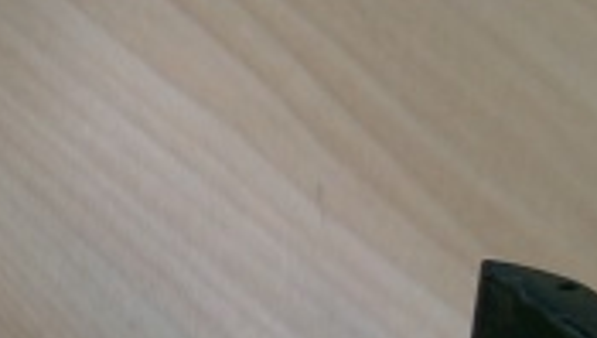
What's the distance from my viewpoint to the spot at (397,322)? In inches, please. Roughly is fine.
6 inches

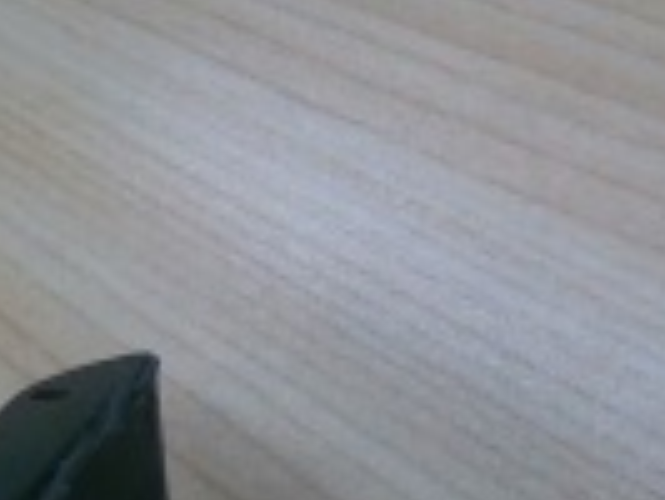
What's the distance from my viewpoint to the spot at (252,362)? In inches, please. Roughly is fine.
5 inches

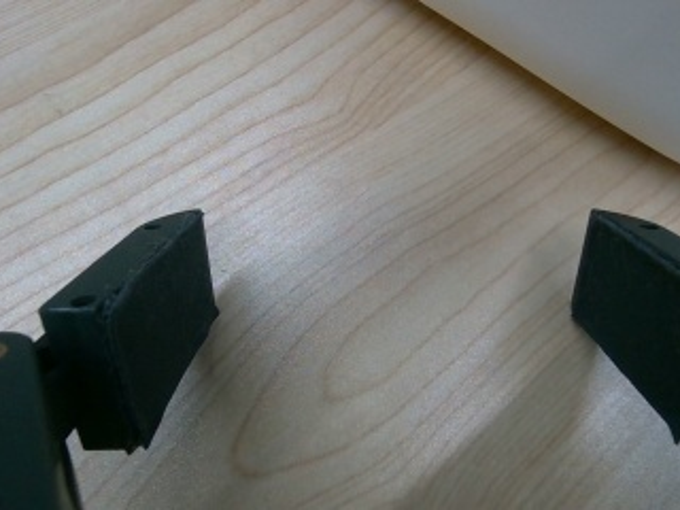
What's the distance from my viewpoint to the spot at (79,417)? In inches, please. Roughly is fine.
3 inches

